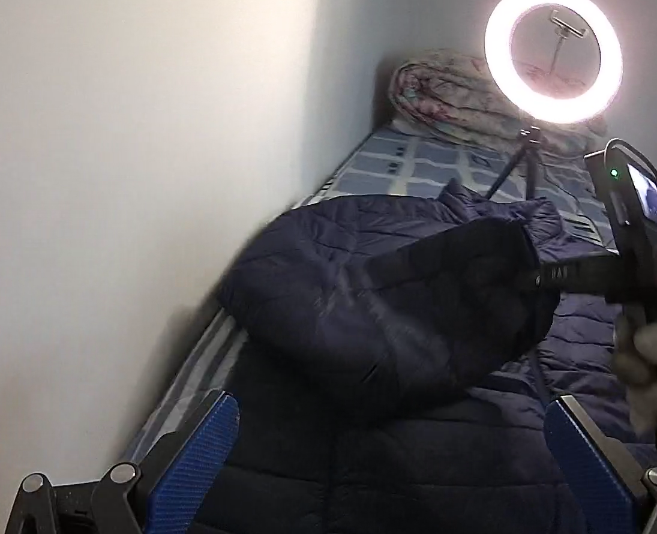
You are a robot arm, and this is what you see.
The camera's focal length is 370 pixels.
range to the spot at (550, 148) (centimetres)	101.9
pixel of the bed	(386, 165)
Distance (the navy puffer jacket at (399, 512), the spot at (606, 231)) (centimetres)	81.7
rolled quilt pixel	(440, 92)
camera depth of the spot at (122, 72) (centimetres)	21.2
